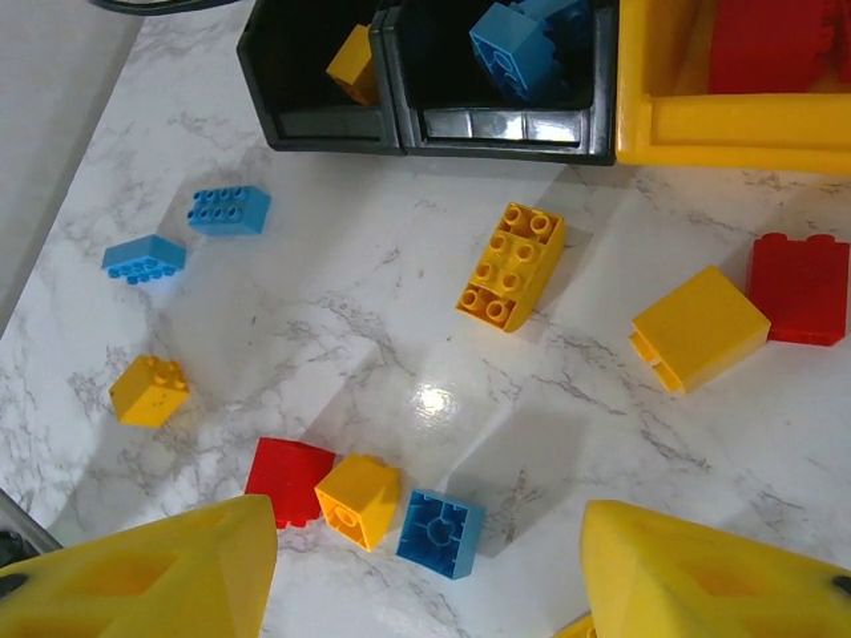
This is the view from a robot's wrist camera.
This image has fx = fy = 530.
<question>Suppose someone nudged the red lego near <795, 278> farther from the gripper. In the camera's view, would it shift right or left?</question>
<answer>right</answer>
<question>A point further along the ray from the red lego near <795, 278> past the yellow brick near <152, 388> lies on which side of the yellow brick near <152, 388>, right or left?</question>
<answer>left</answer>
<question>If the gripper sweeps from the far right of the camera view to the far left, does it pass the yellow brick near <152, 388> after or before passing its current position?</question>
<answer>after</answer>
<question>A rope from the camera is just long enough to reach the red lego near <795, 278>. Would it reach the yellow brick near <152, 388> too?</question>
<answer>no</answer>
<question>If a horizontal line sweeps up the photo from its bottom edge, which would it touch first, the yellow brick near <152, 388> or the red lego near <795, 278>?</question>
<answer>the yellow brick</answer>
